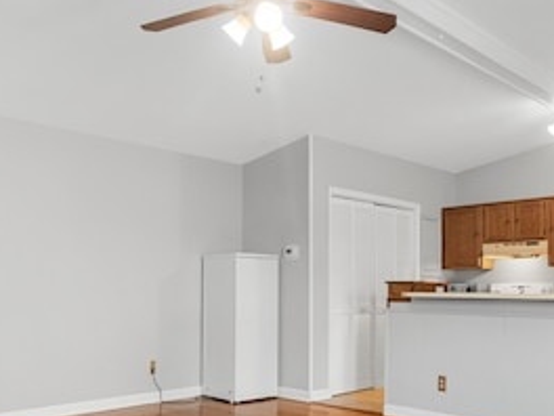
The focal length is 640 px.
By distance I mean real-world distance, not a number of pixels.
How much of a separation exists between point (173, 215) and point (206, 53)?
2.03 metres

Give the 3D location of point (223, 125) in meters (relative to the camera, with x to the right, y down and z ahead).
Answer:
(-0.47, -0.72, 5.86)

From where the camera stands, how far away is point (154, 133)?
5841 mm

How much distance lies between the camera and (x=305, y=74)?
16.4ft

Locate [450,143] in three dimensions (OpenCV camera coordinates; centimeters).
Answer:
(184, -65, 680)

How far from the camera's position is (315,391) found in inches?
233

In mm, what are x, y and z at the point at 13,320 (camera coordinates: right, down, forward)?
(-2098, 910, 5073)

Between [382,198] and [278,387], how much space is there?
228 cm

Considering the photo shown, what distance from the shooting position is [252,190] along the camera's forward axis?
6.74m

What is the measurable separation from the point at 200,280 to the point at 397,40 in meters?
3.07

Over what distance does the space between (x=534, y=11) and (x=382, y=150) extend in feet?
9.85

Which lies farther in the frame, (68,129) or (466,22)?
(68,129)

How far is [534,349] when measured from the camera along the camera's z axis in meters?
4.32

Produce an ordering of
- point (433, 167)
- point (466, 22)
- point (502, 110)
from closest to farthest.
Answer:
1. point (466, 22)
2. point (502, 110)
3. point (433, 167)

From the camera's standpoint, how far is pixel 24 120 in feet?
17.4

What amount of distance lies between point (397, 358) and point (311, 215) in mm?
1633

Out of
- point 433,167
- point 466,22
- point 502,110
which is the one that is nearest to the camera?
point 466,22

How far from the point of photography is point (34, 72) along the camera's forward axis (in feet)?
15.1

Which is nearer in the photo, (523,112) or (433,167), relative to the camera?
(523,112)

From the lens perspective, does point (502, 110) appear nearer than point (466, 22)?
No

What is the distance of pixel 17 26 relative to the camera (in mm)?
4031

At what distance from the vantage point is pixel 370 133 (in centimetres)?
631

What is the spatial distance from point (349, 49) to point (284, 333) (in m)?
2.86
